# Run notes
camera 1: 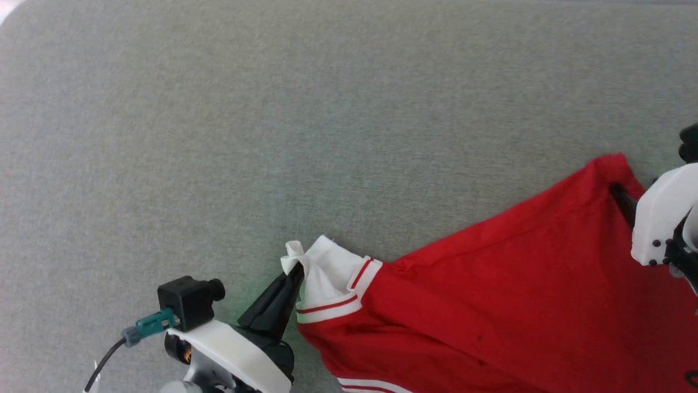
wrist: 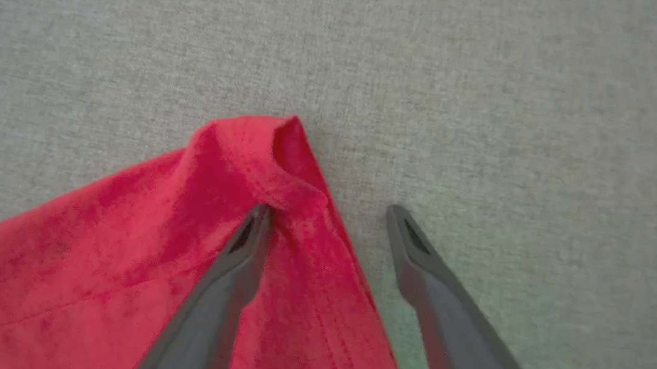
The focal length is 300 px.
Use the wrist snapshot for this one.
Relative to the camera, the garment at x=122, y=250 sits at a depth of 10 centimeters.
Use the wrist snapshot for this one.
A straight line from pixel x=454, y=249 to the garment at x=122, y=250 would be 11 centimeters long.
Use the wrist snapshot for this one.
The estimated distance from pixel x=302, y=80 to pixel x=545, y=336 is 12 centimeters.
